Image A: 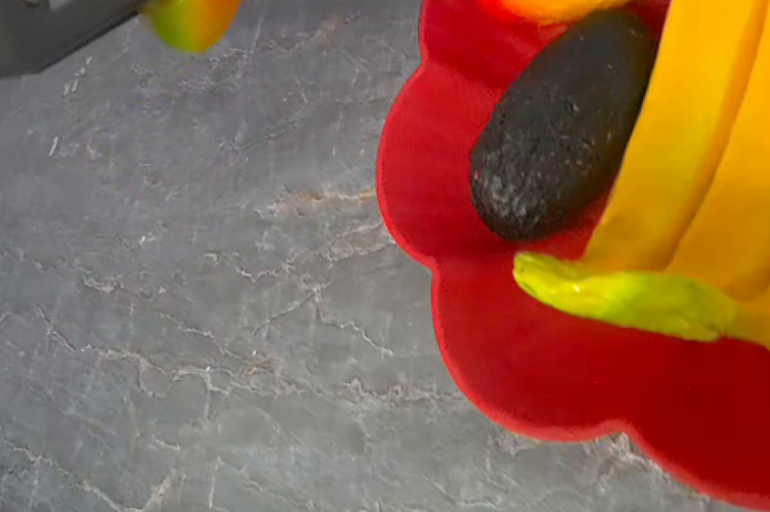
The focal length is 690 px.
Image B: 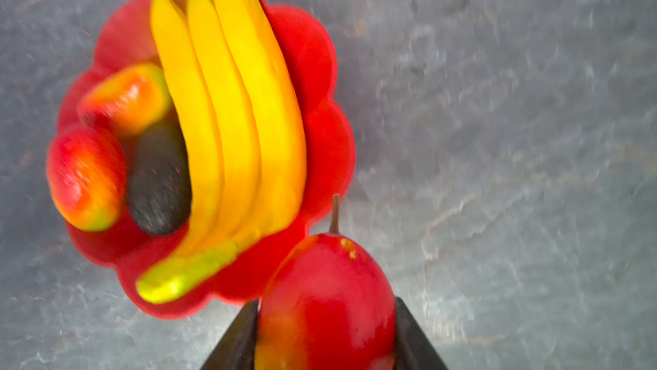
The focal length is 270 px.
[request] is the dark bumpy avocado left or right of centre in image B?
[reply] Left.
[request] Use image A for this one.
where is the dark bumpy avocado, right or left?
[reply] Right.
